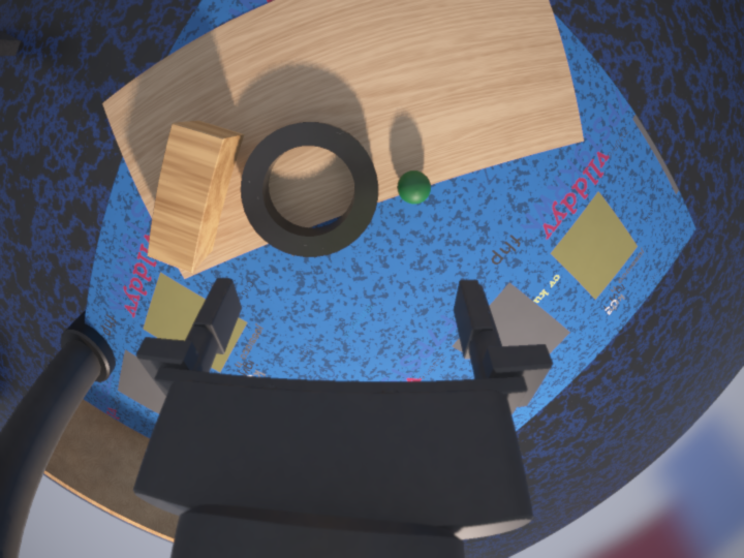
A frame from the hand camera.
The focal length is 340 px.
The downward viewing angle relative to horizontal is 63°.
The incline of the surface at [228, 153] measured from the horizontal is 90°.
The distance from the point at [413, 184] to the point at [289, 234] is 0.111 meters.
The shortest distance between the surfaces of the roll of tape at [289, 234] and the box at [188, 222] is 0.015 meters.
